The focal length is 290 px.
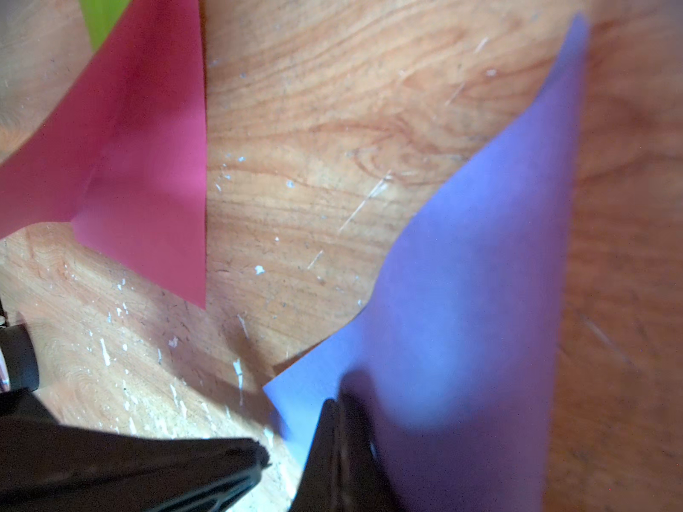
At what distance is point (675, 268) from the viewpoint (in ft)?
0.18

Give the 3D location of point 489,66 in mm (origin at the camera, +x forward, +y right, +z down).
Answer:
(64, 33, -40)

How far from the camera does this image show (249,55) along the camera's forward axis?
0.10m

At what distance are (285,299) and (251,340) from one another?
0.03m

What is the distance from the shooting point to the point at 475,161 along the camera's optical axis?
6.7 cm

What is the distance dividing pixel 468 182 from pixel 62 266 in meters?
0.31

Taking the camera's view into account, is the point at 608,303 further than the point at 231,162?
No

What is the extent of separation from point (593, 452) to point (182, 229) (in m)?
0.16

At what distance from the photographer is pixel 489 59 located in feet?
0.21

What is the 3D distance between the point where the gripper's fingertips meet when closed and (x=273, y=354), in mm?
35

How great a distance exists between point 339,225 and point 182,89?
3.67 inches

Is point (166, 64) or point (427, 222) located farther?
point (166, 64)

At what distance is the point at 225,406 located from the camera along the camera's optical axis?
0.14 metres

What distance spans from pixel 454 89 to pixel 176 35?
0.12m

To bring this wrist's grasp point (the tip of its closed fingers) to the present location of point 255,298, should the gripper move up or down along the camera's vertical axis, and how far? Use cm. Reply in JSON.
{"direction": "up", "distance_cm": 3.3}

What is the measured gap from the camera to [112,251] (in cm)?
18.0

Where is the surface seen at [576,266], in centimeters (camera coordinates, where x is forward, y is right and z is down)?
(6.1, 5.0, 0.2)

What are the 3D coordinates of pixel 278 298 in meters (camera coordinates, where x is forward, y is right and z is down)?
(0.109, -0.024, 0.015)

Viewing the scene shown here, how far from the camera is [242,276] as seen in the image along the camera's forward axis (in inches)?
4.64

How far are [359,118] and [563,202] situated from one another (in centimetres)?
5.4

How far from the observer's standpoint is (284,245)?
10.4 centimetres

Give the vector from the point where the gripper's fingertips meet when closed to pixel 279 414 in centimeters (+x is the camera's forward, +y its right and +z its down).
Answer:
(2.2, -2.5, 1.1)

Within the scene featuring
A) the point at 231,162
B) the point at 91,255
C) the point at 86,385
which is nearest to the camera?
the point at 231,162

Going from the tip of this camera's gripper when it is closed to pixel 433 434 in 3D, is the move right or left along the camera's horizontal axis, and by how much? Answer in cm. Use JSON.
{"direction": "right", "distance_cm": 2.5}

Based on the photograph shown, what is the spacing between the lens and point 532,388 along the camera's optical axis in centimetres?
6.6

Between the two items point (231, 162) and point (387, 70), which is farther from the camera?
point (231, 162)

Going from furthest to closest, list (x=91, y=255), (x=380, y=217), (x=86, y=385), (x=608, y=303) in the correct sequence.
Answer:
(x=86, y=385), (x=91, y=255), (x=380, y=217), (x=608, y=303)
